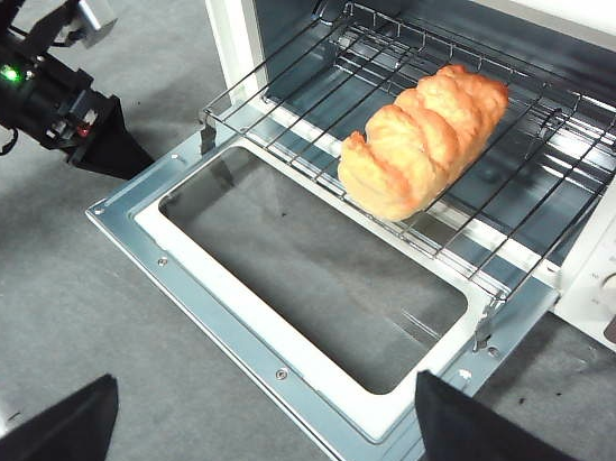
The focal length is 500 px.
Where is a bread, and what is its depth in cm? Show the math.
Position in the image: (425, 137)
Edge pixels: (355, 199), (492, 80)
Apparent size = √((492 - 355)² + (199 - 80)²) = 181 px
True size ≈ 10.4 cm
Depth = focal length · true size / apparent size = 500 · 10.4 / 181 = 28.7 cm
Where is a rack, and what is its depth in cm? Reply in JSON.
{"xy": [502, 227], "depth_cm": 33.6}
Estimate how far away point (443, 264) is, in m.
0.333
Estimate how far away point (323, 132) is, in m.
0.381
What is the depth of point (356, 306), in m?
0.360
